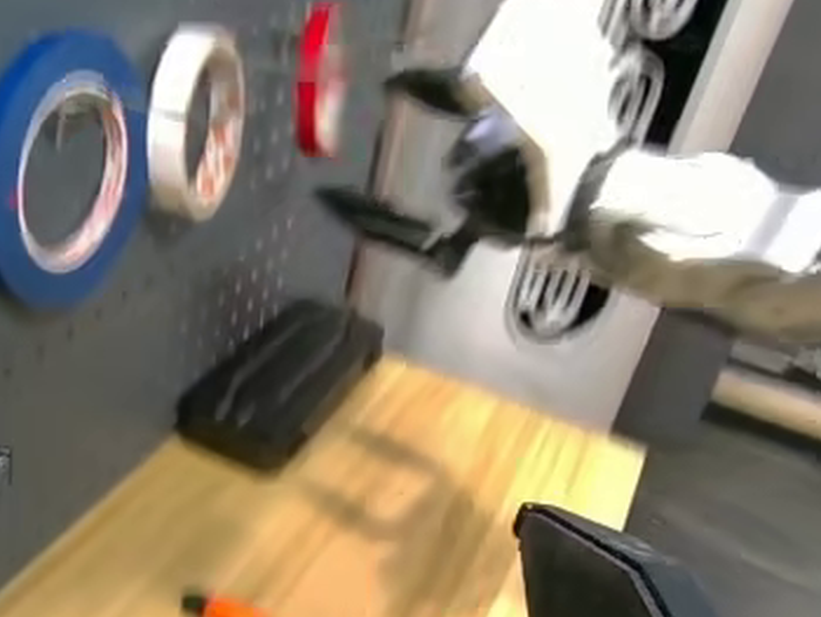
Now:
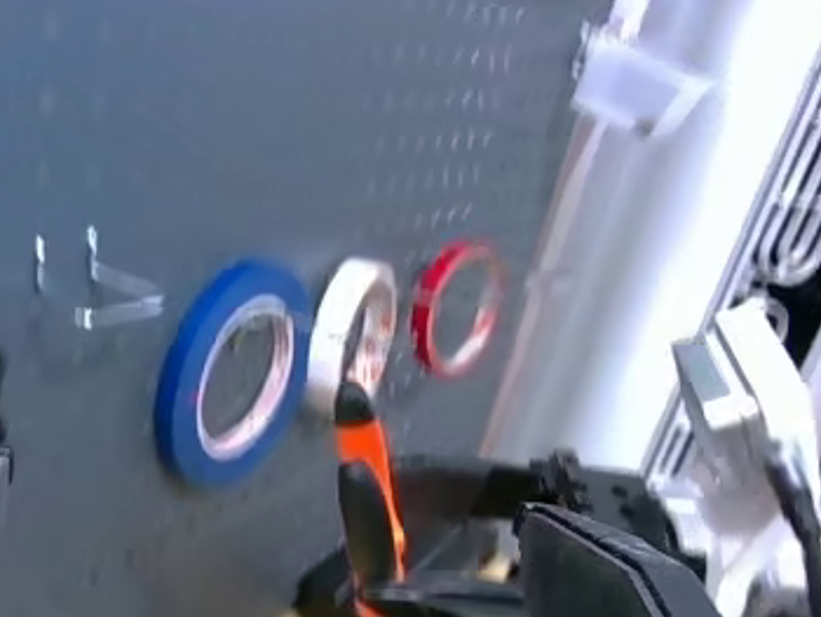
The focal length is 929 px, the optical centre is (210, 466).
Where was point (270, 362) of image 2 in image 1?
[105, 156]
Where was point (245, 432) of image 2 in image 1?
[84, 240]
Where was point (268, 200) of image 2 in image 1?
out of view
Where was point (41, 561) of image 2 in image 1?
out of view
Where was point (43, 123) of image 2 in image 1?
out of view
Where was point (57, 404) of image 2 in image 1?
out of view
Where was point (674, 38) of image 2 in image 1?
out of view
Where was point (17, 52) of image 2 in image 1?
out of view
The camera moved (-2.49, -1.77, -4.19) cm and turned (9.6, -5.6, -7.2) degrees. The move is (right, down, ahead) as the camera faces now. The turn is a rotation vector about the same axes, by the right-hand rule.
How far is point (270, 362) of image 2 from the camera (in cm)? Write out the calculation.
Match in image 1: (105, 156)
Lens distortion: small
Corrected for the turn = (105, 156) rotated by (-9.6, 5.6, 7.2) degrees = (227, 317)
Disparity in y = 317 - 362 = -45 px
Pixels from centre = 317 - 466 = -149 px
Depth = (focal length × move down - pixels from centre × move ahead) / disparity = (929 × (-1.77) - (-149) × (-4.19)) / (-45) = (-1644.33 - 624.31) / (-45) = -2268.64 / (-45) = 50.4 cm
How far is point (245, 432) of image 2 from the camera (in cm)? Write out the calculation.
Match in image 1: (84, 240)
Lens distortion: small
Corrected for the turn = (84, 240) rotated by (-9.6, 5.6, 7.2) degrees = (196, 393)
Disparity in x = 196 - 245 = -49 px
Pixels from centre = 196 - 210 = -14 px
Depth = (focal length × move right - pixels from centre × move ahead) / disparity = (929 × (-2.49) - (-14) × (-4.19)) / (-49) = (-2313.21 - 58.66) / (-49) = -2371.87 / (-49) = 48.4 cm
